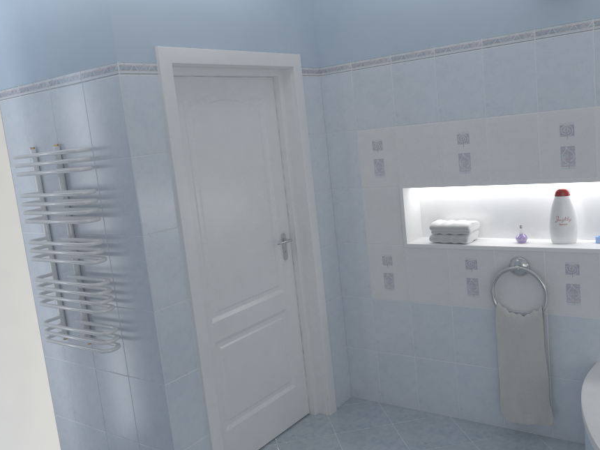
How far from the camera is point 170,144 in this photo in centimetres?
271

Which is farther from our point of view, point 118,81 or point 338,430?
point 338,430

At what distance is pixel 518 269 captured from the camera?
3.09 meters

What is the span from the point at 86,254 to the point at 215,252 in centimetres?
68

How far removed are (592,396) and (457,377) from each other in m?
0.91

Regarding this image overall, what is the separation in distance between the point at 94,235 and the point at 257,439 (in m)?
1.44

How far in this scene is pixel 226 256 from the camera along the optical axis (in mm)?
3177

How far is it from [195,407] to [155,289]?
616mm

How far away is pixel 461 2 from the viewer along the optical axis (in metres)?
3.07

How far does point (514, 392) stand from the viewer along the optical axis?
10.4 ft

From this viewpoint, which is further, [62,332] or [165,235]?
[62,332]

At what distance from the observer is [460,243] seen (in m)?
3.35

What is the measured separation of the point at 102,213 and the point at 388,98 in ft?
5.37

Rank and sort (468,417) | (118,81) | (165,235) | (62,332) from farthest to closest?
1. (468,417)
2. (62,332)
3. (165,235)
4. (118,81)

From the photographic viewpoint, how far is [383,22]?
333 centimetres

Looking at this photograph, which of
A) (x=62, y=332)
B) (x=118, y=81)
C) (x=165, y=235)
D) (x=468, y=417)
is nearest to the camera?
(x=118, y=81)

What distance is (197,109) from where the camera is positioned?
3.01 meters

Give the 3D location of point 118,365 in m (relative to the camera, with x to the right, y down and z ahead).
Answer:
(-0.85, 0.66, 2.89)

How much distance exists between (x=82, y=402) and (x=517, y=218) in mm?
2449

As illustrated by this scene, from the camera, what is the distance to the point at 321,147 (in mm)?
3651

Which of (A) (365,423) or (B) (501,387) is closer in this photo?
(B) (501,387)

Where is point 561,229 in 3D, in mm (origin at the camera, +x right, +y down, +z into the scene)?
(1291, 21, 3050)

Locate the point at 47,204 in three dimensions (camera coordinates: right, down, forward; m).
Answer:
(-1.12, -0.09, 2.75)
